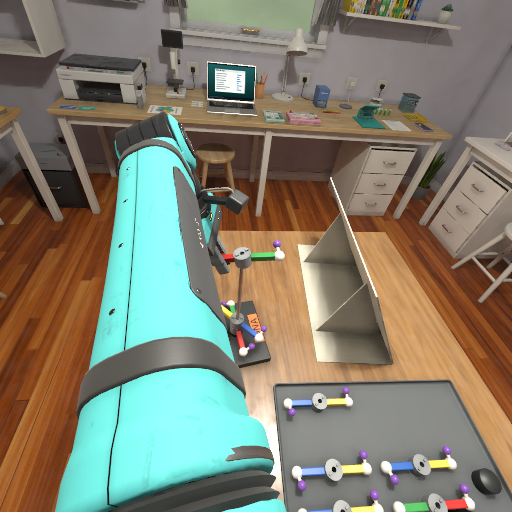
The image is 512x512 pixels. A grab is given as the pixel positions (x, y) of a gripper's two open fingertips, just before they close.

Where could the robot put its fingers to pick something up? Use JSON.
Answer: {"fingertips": [[313, 391], [322, 417]]}

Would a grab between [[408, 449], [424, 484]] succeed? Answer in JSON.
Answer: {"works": true}

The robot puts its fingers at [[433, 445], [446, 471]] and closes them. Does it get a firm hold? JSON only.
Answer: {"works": false, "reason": "off_balance"}

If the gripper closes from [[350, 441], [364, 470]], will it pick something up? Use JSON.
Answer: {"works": false, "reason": "off_balance"}

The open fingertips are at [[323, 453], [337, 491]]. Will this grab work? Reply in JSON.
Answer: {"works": true}

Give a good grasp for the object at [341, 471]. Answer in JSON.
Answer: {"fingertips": [[326, 454], [336, 490]]}

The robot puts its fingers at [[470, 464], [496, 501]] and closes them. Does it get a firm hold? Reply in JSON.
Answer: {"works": true}

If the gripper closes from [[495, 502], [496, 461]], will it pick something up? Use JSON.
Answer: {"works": false, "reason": "slips"}

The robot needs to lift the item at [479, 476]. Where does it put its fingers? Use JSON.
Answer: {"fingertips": [[472, 463], [495, 503]]}

